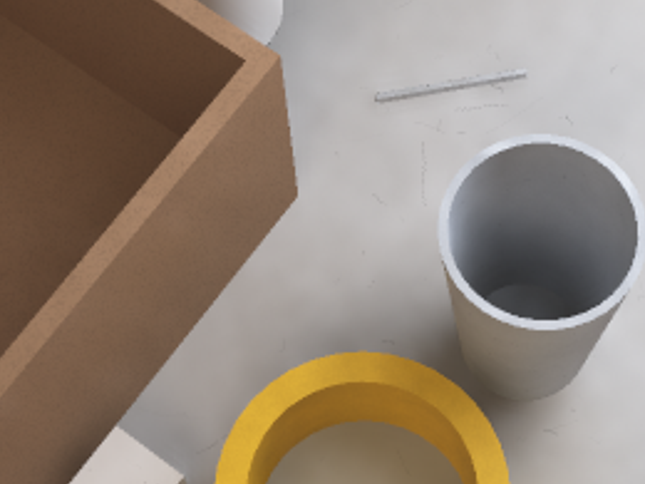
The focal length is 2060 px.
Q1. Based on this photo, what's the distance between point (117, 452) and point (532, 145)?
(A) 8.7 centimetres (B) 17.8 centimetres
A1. B

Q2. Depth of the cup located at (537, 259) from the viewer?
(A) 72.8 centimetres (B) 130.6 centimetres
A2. A

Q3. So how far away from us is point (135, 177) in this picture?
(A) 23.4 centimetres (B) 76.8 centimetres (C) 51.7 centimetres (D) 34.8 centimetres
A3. B

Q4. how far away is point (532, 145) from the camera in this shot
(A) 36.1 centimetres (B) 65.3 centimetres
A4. B

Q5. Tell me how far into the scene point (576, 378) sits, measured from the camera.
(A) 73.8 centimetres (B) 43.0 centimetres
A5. A

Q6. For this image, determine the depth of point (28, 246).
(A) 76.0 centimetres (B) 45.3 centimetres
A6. A

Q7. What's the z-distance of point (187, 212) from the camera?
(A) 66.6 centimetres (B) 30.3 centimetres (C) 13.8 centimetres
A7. A

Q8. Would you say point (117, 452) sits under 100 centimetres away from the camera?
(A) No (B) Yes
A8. B

